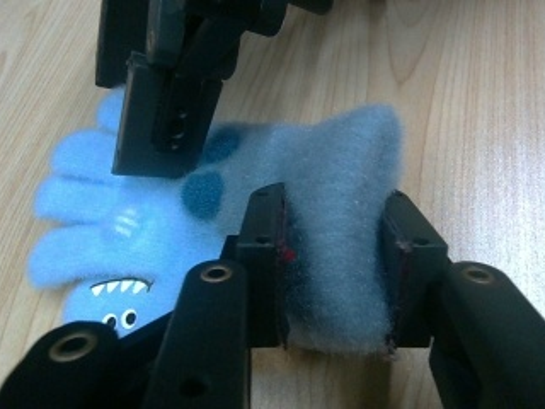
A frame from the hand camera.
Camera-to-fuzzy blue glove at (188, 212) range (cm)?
10.3 cm

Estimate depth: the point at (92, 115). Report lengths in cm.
17.5 cm

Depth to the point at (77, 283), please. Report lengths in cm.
12.2 cm

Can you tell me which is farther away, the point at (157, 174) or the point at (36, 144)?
The point at (36, 144)

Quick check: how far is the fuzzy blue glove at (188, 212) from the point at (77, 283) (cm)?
5.0 cm

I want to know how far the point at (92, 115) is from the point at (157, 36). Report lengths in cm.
10.4 cm

